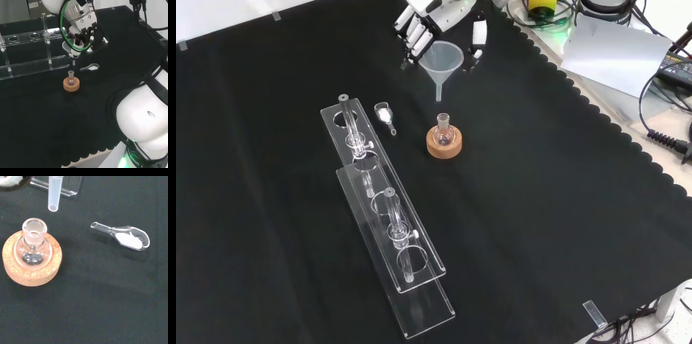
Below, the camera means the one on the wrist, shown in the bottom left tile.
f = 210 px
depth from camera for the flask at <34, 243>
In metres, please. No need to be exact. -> 0.26 m.
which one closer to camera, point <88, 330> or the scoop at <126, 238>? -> Point <88, 330> is nearer.
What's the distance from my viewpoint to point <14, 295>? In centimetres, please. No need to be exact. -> Its depth is about 29 cm.
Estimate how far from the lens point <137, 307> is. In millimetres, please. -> Looks like 332 mm.
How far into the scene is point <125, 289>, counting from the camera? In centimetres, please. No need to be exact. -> Maybe 34 cm.
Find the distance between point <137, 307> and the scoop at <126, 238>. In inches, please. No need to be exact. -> 5 in
